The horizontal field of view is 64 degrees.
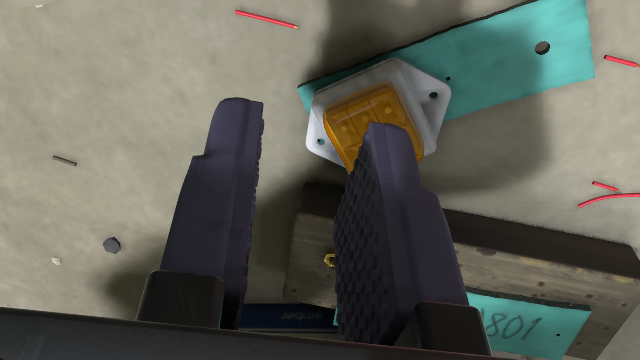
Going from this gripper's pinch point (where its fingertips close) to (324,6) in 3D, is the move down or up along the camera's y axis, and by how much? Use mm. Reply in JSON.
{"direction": "up", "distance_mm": 85}

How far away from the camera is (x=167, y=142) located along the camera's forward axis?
31.6 centimetres

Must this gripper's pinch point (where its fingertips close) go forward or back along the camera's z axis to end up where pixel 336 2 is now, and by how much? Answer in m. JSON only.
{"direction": "forward", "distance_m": 0.125}

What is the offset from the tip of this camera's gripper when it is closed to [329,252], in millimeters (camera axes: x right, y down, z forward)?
(10, 45, 167)

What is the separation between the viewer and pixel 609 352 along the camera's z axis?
0.371 m

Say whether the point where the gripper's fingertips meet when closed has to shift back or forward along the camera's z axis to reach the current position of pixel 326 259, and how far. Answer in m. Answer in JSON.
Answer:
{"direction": "forward", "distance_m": 0.168}

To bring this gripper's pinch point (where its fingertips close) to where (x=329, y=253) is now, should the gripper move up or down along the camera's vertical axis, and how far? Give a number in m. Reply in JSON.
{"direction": "down", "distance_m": 0.046}

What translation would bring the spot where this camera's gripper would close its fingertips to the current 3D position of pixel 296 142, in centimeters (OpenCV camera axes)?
(-1.0, -2.0, 17.3)

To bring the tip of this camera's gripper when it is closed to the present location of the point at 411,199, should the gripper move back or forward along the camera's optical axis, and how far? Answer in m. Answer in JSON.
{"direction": "back", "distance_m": 0.029}

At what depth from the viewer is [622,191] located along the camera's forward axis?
0.296 metres

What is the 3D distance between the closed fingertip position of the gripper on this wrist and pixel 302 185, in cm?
19.0

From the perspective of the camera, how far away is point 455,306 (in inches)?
3.28

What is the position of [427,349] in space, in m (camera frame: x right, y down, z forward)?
(0.016, 0.026, 0.077)

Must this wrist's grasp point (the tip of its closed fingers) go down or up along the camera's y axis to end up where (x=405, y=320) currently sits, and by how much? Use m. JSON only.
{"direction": "down", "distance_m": 0.026}

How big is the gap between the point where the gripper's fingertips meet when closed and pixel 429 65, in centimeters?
15.6

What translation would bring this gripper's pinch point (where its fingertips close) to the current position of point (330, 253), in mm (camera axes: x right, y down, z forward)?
(11, 46, 166)

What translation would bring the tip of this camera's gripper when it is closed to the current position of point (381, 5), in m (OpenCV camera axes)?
(0.035, -0.085, 0.123)
